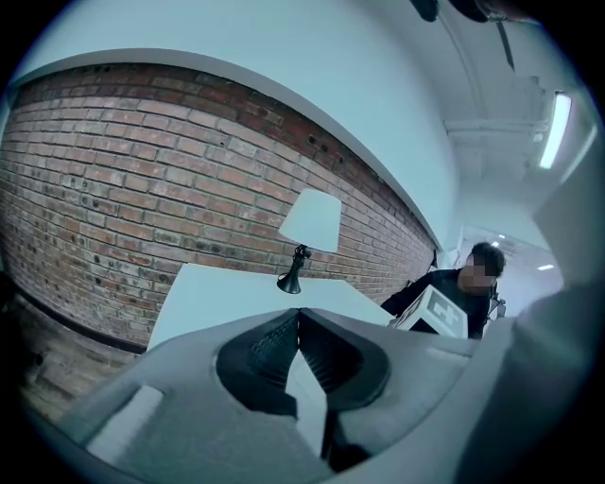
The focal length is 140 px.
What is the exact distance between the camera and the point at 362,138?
531 mm

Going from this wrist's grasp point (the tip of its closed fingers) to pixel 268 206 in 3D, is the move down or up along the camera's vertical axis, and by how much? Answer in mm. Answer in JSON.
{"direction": "up", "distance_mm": 192}

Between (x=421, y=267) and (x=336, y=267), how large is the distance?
197.5 cm

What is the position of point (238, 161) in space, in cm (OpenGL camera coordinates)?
(-23.1, 29.7, -47.4)

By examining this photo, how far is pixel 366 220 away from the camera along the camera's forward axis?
0.877 meters

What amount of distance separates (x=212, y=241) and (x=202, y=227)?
67 mm

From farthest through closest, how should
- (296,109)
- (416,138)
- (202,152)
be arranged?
(416,138), (296,109), (202,152)

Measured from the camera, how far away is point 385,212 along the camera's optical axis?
3.127ft

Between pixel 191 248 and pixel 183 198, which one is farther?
pixel 191 248

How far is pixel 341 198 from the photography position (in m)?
0.736

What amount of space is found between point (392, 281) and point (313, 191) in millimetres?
1490

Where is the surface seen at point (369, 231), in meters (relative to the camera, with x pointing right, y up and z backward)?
(0.473, 0.059, -0.919)

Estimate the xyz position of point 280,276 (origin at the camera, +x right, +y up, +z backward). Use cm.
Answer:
(-8.4, -15.7, -59.3)

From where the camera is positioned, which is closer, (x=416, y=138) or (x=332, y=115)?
(x=332, y=115)

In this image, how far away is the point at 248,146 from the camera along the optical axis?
1.545 ft

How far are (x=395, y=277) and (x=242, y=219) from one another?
1616mm

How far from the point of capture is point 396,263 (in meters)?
1.286

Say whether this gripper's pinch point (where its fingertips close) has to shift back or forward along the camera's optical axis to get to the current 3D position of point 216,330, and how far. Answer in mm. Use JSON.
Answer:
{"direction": "back", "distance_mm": 44}

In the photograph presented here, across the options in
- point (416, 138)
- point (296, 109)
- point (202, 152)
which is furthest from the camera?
point (416, 138)

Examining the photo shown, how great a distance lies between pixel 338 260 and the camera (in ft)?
2.819

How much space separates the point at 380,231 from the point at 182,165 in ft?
3.929

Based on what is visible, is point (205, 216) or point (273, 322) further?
point (205, 216)

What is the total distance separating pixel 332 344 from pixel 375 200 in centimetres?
99.1

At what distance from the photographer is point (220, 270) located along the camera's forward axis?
46.2cm

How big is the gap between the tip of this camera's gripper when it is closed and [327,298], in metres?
0.481

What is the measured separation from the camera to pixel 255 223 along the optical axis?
1.880 feet

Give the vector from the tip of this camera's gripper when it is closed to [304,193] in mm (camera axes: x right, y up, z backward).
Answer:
(7, 201, -328)
